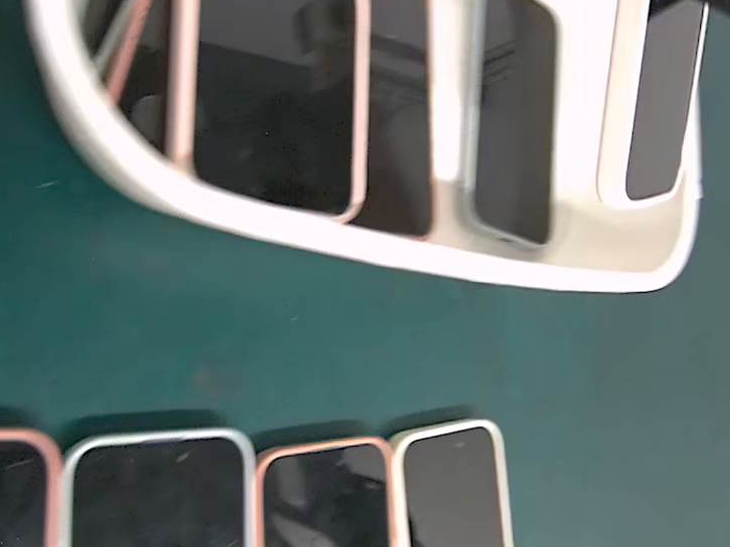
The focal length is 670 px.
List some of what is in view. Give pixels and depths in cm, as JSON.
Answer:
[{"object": "pink-cased phone", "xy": [665, 32], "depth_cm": 26.8}]

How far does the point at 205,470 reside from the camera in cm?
26.0

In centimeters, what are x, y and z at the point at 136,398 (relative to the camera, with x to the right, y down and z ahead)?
(-8.8, 4.5, 25.5)

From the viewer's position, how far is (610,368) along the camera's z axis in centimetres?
44.6

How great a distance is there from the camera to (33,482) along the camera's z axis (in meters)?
0.22

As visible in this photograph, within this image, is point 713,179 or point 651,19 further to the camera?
point 713,179

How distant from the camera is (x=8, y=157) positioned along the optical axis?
23.9cm

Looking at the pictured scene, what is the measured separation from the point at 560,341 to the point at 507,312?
51 millimetres

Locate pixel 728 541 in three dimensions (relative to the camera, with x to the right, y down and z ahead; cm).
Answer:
(27.8, 19.3, 51.2)

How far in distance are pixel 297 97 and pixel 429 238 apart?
0.13m

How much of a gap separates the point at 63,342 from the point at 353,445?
0.13 metres

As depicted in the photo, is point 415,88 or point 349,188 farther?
point 415,88

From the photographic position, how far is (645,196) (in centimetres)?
28.1

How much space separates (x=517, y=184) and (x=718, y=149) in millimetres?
286

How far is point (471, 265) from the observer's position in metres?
0.26

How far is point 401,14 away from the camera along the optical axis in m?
0.35

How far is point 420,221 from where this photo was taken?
13.47 inches

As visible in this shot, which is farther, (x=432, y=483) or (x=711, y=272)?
(x=711, y=272)
